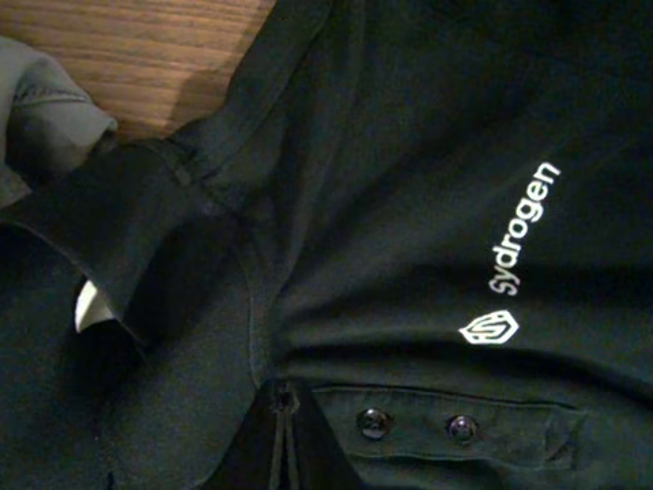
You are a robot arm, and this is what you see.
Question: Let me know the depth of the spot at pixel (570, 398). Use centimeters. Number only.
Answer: 18.9

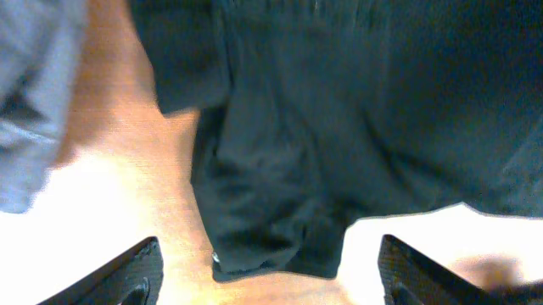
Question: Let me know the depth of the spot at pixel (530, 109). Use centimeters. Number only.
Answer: 31.5

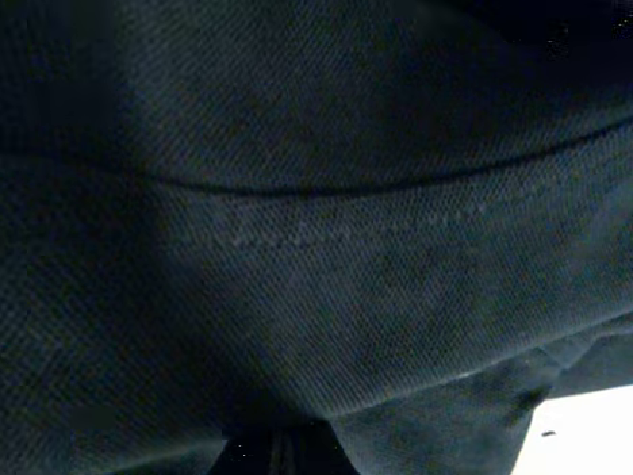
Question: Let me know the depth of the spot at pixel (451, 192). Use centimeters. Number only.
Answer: 6.7

